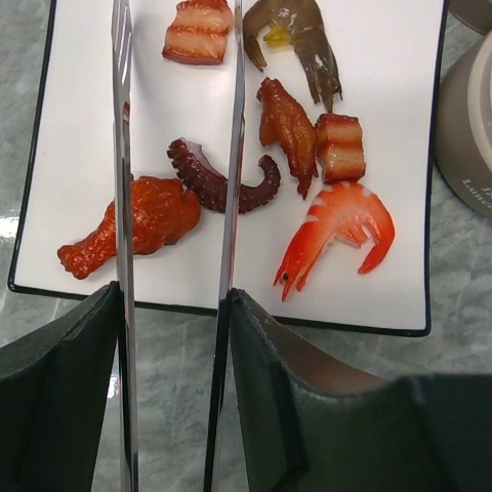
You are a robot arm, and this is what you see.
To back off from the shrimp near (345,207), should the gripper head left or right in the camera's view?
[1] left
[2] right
[1]

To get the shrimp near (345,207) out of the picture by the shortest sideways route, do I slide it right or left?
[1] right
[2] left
[1]

